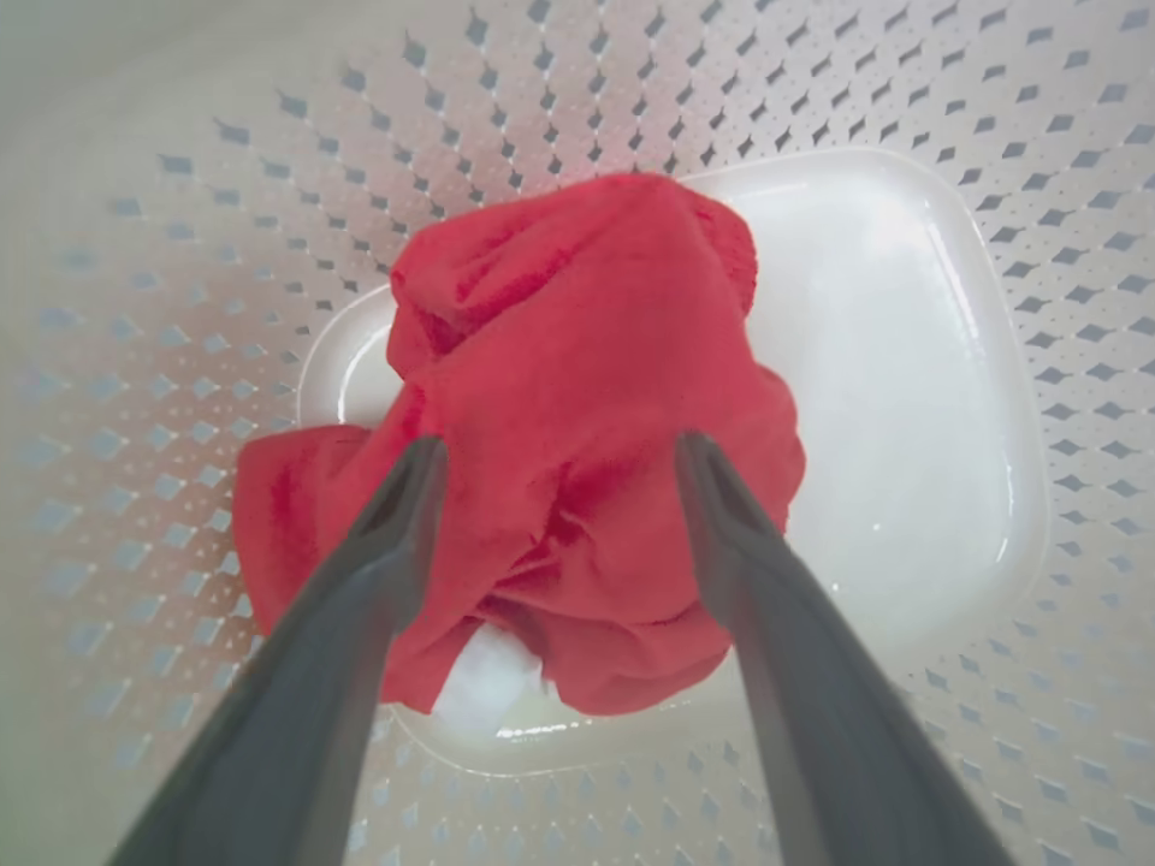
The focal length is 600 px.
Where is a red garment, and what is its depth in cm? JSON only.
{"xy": [575, 292], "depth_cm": 13.9}
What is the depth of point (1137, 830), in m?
0.14
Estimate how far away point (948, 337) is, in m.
0.22
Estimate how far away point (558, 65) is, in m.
0.14
